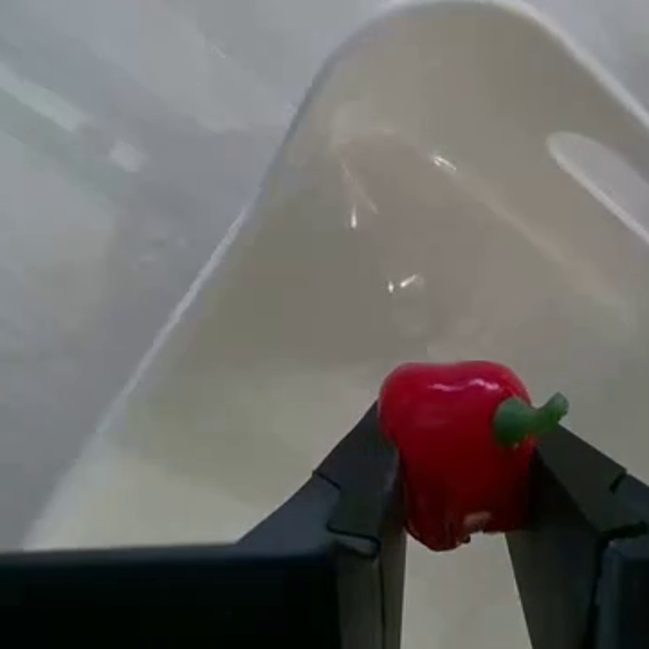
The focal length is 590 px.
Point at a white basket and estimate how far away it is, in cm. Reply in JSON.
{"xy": [484, 199], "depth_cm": 17.0}
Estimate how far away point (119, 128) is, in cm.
14.6
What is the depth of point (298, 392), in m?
0.173
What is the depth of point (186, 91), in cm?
14.7
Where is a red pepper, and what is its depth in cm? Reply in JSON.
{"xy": [460, 417], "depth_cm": 8.4}
